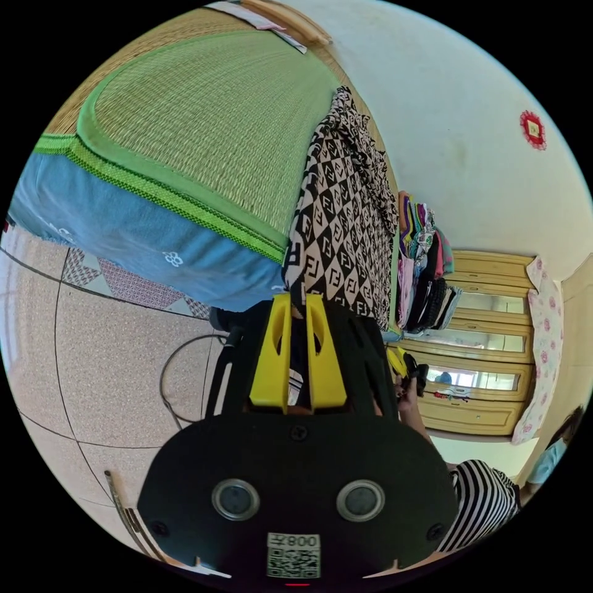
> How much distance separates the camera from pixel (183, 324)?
about 79.2 centimetres
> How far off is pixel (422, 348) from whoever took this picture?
about 214.7 centimetres
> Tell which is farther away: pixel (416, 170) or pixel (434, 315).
pixel (434, 315)
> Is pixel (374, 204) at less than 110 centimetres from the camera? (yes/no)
yes
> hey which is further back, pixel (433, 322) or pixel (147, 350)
pixel (433, 322)
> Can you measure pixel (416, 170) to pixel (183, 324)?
about 220.1 centimetres
